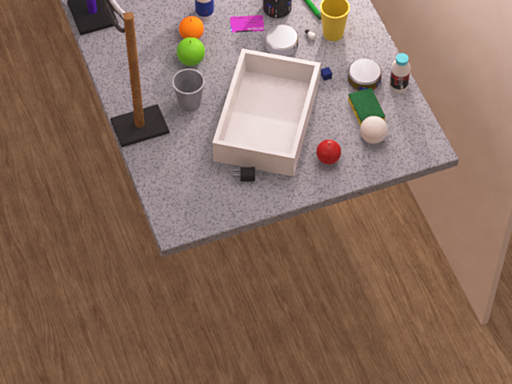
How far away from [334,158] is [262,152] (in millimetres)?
177

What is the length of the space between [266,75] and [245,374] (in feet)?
3.24

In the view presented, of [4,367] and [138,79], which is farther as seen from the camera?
[4,367]

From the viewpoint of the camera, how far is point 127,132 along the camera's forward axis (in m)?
3.63

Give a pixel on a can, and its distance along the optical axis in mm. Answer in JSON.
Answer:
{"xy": [282, 40], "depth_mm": 3774}

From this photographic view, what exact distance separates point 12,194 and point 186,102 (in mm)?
1187

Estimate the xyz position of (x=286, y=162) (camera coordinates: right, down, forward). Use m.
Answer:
(0.071, -0.071, 3.534)

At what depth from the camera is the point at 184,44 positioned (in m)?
3.73

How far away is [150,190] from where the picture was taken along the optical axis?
3552mm

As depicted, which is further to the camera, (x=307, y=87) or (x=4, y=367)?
(x=4, y=367)

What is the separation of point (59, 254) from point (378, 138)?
1.33m

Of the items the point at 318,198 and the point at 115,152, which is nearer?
the point at 318,198

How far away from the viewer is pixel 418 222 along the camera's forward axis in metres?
4.60

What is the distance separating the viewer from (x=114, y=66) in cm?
377.0

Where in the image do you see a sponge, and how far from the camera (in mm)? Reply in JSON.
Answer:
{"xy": [365, 105], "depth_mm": 3669}

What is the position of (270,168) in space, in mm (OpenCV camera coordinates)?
(36, -57, 3570)

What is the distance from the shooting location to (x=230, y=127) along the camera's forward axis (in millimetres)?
3656

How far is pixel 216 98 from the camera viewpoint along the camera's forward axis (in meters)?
3.71

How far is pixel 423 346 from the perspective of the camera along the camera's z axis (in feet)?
14.26
